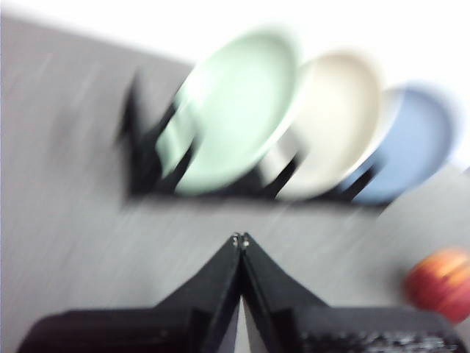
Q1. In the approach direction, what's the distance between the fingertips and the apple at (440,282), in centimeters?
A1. 18.2 centimeters

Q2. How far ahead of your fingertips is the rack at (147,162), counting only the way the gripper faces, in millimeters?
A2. 216 millimeters

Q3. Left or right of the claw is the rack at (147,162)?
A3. left

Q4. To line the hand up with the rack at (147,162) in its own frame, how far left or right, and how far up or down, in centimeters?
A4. 9.7 centimeters left, then 3.7 centimeters down

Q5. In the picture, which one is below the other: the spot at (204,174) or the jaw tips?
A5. the jaw tips

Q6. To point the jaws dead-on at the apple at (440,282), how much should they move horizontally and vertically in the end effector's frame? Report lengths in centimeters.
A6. 21.5 centimeters right, then 16.1 centimeters down

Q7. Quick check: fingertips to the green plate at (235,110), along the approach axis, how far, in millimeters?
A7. 264 millimeters

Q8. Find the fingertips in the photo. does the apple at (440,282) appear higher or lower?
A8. lower

